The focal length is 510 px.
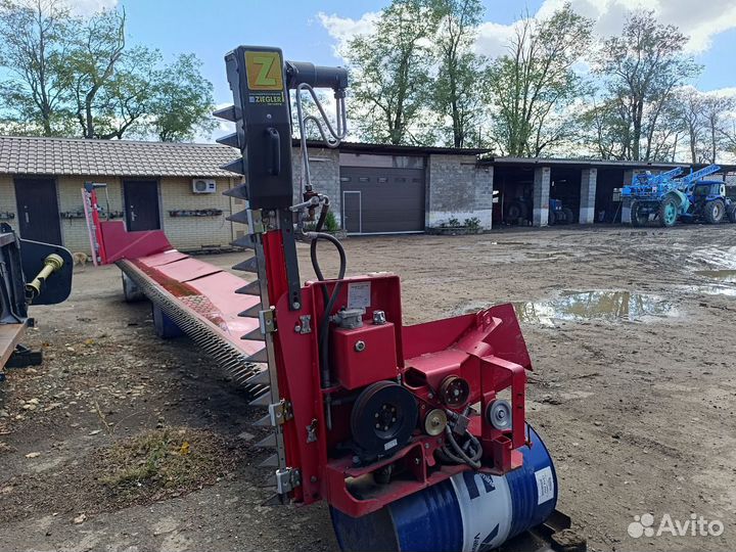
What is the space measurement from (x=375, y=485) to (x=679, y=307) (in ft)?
21.8

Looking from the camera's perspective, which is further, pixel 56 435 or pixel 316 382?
pixel 56 435

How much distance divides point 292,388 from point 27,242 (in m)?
4.19

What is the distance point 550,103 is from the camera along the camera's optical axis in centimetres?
3459

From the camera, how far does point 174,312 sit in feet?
14.9

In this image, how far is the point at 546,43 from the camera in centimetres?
3394

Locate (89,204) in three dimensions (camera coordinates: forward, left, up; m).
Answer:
(7.16, 3.93, 1.00)

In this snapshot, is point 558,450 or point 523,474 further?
point 558,450

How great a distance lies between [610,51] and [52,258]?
39.0 metres

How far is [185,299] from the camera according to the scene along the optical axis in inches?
195

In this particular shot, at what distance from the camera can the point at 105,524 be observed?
246 cm

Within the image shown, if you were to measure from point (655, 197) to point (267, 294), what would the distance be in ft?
75.9

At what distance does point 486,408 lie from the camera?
7.11ft

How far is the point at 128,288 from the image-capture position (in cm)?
765

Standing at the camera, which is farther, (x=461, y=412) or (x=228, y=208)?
(x=228, y=208)

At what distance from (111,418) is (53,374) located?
1.28 m

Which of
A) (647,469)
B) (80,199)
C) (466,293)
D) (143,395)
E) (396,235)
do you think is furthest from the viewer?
(396,235)

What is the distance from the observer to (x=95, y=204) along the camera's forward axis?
287 inches

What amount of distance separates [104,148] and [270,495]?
15.4 m

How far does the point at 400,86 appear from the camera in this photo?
3158cm

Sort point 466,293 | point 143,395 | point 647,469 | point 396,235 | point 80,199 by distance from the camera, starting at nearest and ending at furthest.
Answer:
point 647,469, point 143,395, point 466,293, point 80,199, point 396,235

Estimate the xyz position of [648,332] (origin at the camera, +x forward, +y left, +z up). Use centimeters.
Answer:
(571, -315, -64)

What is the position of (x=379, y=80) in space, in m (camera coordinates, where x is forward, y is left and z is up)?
(31.89, -0.74, 12.29)
